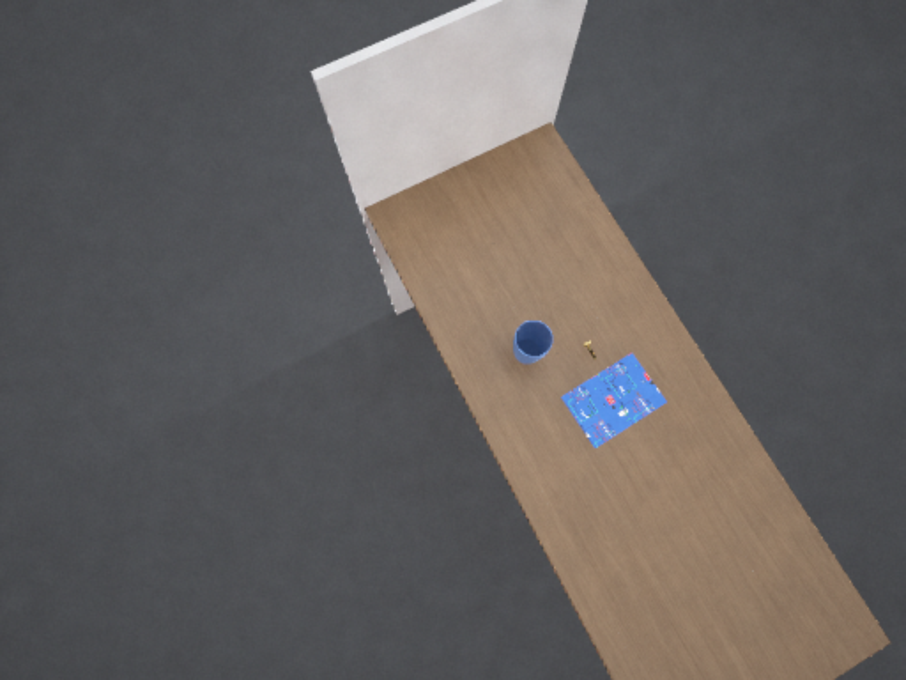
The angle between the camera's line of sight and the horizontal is 75 deg.
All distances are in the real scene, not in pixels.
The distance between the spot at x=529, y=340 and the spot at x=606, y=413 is 227 millimetres.
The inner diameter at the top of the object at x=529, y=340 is 74 millimetres.
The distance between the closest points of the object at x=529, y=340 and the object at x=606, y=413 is 94 millimetres.
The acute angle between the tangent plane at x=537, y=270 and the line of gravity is 90 deg.
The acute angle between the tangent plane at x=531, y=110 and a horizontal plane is 90 deg.
